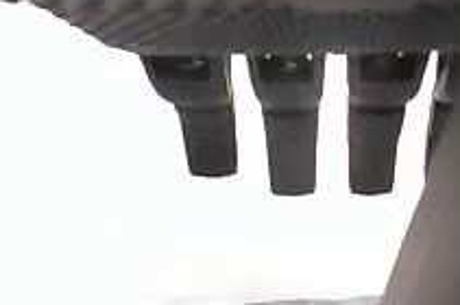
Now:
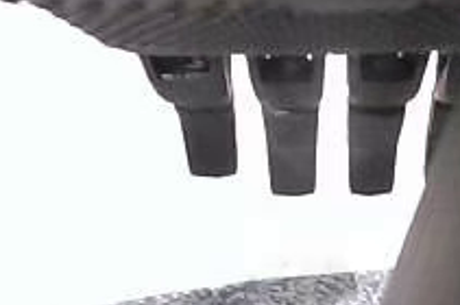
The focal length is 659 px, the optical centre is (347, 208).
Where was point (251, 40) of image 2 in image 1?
on the gripper
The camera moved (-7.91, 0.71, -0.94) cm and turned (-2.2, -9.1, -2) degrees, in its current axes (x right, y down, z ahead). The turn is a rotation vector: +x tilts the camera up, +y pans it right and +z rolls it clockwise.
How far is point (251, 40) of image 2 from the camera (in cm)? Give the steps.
Match in image 1: it moves with the camera, so can't triangulate
Depth by eye ≈ 8.4 cm
